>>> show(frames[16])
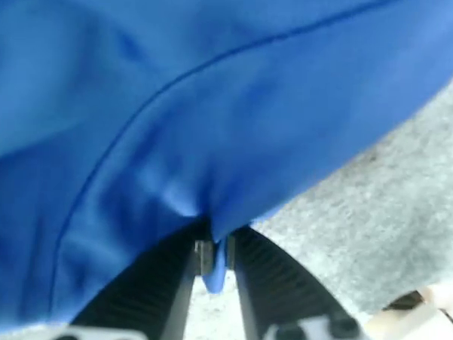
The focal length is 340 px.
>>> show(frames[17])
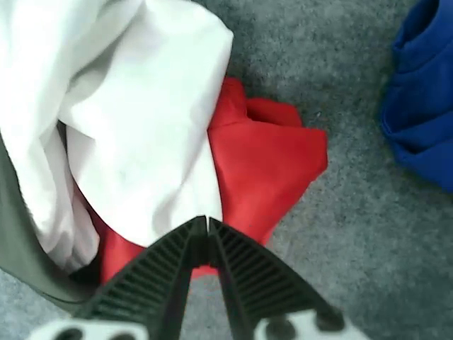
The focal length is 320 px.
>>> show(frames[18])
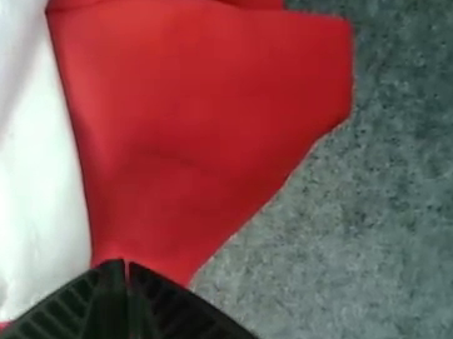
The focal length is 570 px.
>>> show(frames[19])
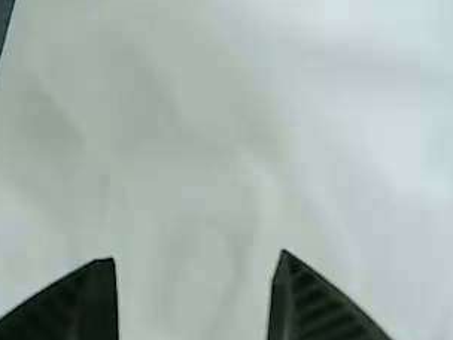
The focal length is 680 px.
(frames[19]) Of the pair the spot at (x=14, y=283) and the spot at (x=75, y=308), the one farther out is the spot at (x=14, y=283).
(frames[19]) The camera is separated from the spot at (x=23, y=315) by 0.110 meters.
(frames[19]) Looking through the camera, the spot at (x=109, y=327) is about 0.124 meters away.
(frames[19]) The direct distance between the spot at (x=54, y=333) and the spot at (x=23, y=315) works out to 0.007 meters.
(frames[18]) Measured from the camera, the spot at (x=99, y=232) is 0.132 meters away.
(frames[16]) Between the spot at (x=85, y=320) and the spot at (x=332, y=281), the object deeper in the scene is the spot at (x=332, y=281).
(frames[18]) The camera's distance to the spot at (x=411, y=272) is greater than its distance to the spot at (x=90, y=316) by 0.097 meters.
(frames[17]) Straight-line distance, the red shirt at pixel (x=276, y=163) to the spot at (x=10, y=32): 0.132 meters.
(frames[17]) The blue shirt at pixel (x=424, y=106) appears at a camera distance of 0.200 meters.
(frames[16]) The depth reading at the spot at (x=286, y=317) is 0.082 meters.
